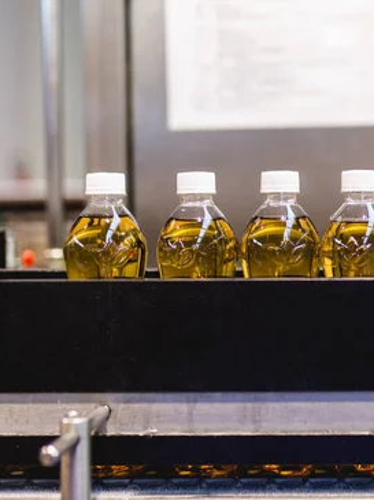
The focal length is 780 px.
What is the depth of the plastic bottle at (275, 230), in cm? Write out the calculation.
Endpoints: (280, 170), (280, 277)
Physical span ≈ 12.0 cm
Span in the image = 277 - 170 = 107 px
Depth = focal length * physical span / span in the image = 780 * 12.0 / 107 = 87.5 cm
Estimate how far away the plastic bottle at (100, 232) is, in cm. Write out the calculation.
Endpoints: (105, 172), (105, 279)
Physical span ≈ 11.7 cm
Span in the image = 279 - 172 = 107 px
Depth = focal length * physical span / span in the image = 780 * 11.7 / 107 = 85.3 cm
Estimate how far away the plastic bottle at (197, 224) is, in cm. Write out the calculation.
Endpoints: (197, 171), (197, 278)
Physical span ≈ 12.0 cm
Span in the image = 278 - 171 = 107 px
Depth = focal length * physical span / span in the image = 780 * 12.0 / 107 = 87.5 cm
